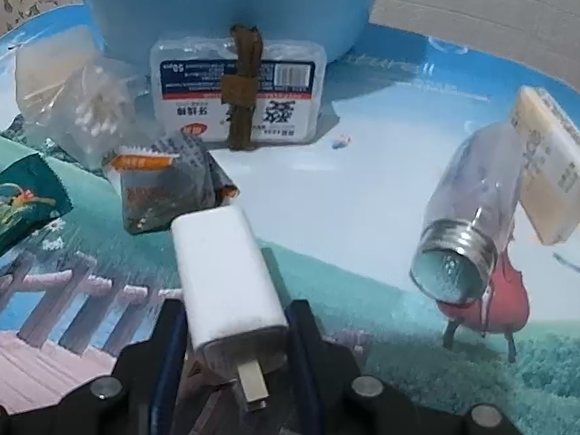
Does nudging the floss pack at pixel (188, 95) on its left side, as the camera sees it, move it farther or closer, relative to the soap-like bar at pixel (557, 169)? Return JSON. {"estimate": "closer"}
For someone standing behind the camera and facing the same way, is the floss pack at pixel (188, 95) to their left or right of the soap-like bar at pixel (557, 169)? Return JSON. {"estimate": "left"}
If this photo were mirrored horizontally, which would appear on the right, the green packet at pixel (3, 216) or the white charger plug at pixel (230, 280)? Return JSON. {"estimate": "the green packet"}
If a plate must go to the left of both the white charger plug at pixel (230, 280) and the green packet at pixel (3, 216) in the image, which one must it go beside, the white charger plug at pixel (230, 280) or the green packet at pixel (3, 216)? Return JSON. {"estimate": "the green packet"}
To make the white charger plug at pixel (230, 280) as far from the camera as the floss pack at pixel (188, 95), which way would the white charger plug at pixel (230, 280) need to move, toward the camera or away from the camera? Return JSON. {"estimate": "away from the camera"}
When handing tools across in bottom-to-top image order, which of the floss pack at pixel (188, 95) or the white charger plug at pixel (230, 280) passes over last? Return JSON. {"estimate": "the floss pack"}
